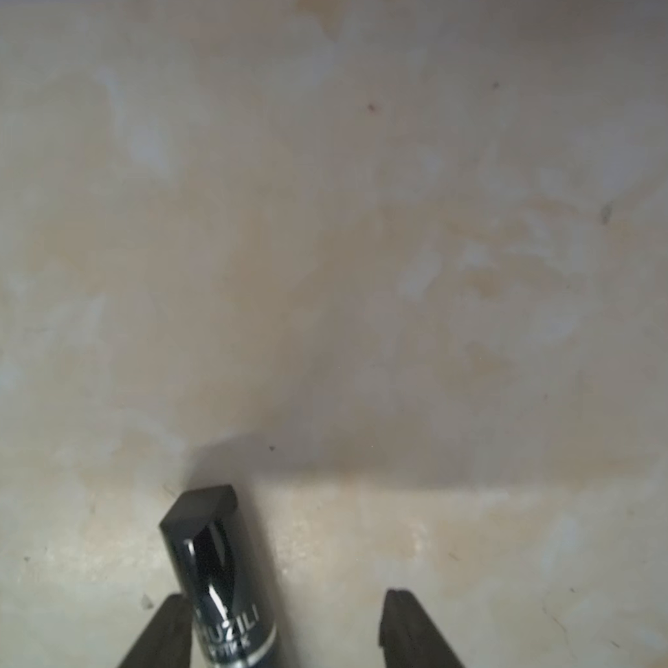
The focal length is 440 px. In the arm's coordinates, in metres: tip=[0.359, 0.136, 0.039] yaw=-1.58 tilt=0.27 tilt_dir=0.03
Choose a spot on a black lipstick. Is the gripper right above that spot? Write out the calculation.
Black lipstick: pixel (229, 602)
Spot straight below the gripper: (290, 533)
Gap right in the image ≈ -0.014 m
Gap up in the image ≈ -0.007 m
Image right, in the arm's axes = (cos(yaw), sin(yaw)) = (cos(-1.58), sin(-1.58)) = (-0.009, -1.000)
Image up, in the arm's axes = (-sin(yaw), cos(yaw)) = (1.000, -0.009)
Move = gap right × image right + gap up × image up = -0.014 × (-0.009, -1.000) + (-0.007) × (1.000, -0.009) = (-0.007, 0.014) m
New position = tip + move = (0.359, 0.136) + (-0.007, 0.014) = (0.352, 0.150) m
Distance to move = √((-0.007)² + 0.014²) = 0.016 m
Lined up (within 0.02 m)? 0.016 < 0.02, so yes
